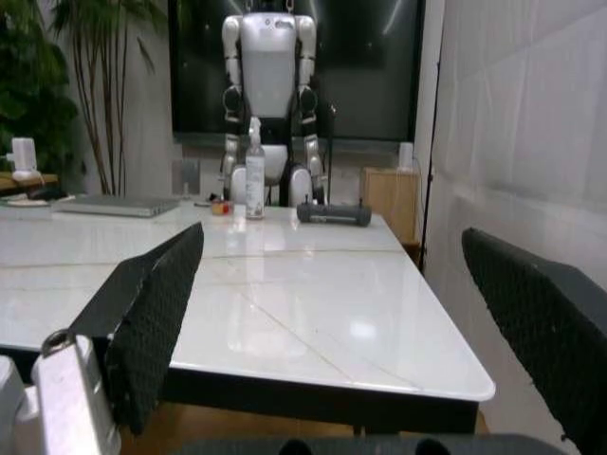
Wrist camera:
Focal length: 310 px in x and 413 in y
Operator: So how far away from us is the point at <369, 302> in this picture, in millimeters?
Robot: It's roughly 460 millimeters from the lens.
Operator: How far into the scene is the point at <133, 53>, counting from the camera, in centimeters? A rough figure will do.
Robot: 264 centimeters.
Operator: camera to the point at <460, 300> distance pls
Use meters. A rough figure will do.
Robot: Close to 1.60 meters.
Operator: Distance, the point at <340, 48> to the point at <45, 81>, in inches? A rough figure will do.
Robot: Looks like 91 inches.
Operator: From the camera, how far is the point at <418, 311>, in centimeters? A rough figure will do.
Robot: About 44 centimeters from the camera.
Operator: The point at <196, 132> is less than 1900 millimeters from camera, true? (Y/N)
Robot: N
